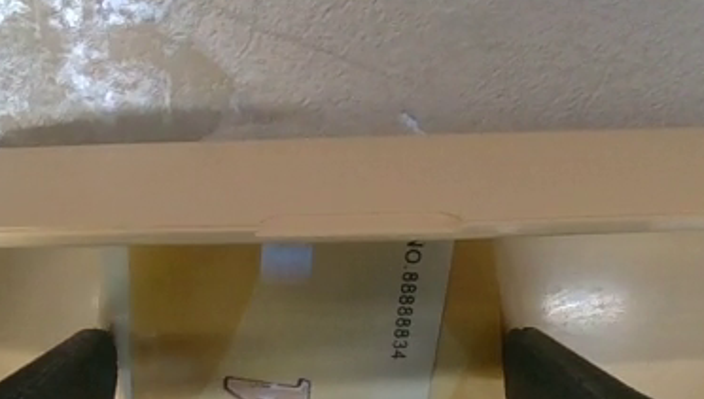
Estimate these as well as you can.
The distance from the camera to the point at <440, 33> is 5.3 inches.
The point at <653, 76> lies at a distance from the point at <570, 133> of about 0.7 inches.
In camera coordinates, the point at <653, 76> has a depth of 5.5 inches.
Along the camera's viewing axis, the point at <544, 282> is 5.9 inches out.
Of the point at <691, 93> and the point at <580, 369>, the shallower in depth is the point at <580, 369>.
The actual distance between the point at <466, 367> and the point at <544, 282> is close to 0.9 inches.
